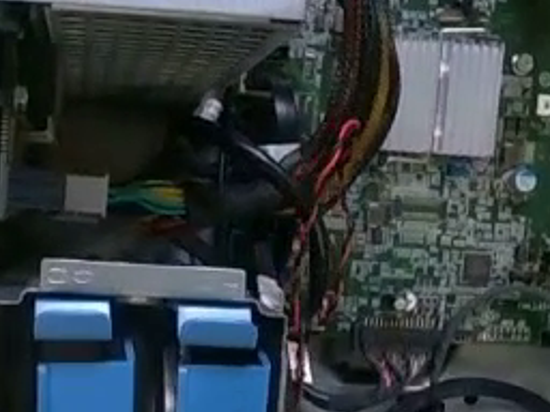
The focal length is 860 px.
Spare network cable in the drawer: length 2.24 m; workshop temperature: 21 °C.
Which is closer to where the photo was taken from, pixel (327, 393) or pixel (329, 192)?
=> pixel (329, 192)
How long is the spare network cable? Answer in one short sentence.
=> The spare network cable is 2.24 m long.
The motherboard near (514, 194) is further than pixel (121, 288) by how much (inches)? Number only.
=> 6.7
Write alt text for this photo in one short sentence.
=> The inside of a computer with a green circuit board, bundled cables and two blue plastic parts.
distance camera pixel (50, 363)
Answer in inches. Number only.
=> 6.8
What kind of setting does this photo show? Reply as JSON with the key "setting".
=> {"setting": "inside of a computer case"}
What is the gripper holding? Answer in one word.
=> Nothing
